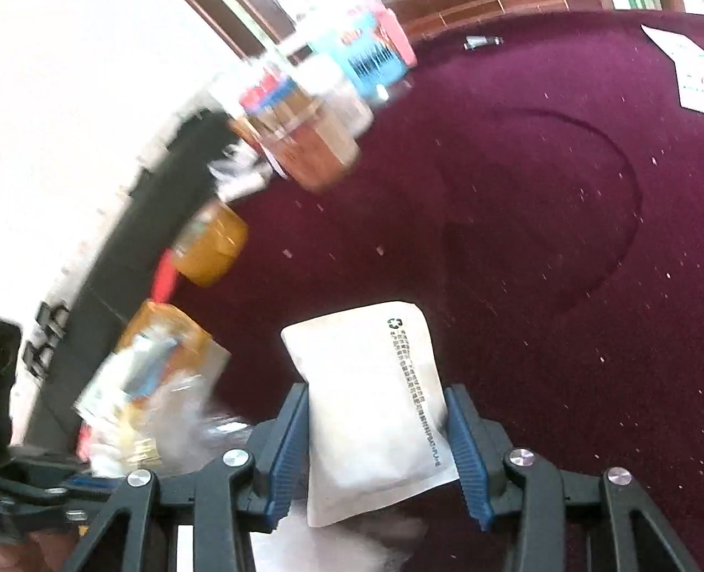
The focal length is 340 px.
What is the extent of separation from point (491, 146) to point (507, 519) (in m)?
0.261

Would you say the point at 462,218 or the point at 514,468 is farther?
the point at 462,218

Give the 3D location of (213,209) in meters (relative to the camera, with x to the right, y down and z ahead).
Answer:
(-0.189, -0.104, 0.427)

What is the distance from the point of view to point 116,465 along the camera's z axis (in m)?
0.207

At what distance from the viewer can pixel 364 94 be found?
0.394 m

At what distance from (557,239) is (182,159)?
1.414 meters

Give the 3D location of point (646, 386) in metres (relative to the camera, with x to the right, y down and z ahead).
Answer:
(0.124, 0.042, 0.099)

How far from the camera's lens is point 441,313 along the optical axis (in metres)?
0.186

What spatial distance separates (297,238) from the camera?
1.070 ft

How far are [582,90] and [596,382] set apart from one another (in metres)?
0.267

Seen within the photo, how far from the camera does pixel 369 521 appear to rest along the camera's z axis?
0.138 m

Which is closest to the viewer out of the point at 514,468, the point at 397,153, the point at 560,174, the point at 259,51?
the point at 514,468

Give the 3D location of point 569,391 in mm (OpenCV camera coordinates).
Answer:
(95, 46, 122)

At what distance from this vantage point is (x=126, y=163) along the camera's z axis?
1190 millimetres

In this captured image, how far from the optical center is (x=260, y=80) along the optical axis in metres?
0.291

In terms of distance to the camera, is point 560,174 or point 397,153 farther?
point 397,153

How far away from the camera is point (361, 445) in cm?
10.7

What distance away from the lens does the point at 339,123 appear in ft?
1.093

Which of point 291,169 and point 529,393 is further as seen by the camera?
point 291,169

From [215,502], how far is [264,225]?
361 millimetres

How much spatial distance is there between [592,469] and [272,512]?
0.399 feet

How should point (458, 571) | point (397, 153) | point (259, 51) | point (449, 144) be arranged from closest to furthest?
point (458, 571), point (449, 144), point (397, 153), point (259, 51)

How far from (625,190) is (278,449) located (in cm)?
22.4
